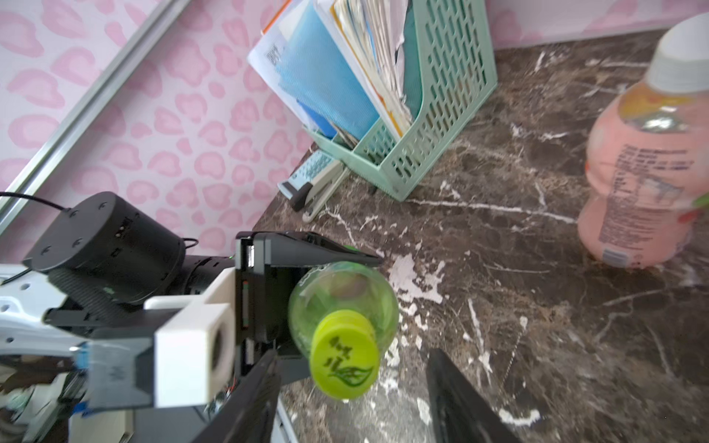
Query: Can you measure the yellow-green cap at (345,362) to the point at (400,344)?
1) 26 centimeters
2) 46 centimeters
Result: 1
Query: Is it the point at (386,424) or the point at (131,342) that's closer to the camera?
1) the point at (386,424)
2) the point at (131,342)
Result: 2
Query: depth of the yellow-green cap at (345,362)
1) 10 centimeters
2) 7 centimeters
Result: 1
